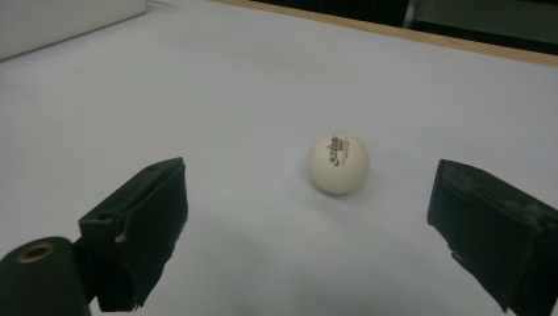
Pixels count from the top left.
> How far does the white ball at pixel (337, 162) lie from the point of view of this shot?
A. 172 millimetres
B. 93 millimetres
A
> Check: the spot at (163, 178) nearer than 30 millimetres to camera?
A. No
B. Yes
A
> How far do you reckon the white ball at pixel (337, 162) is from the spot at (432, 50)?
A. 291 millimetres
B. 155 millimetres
A
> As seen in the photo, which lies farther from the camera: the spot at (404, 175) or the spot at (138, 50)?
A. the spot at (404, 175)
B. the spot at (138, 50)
B
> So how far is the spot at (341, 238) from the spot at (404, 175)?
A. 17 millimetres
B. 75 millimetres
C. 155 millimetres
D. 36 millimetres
B
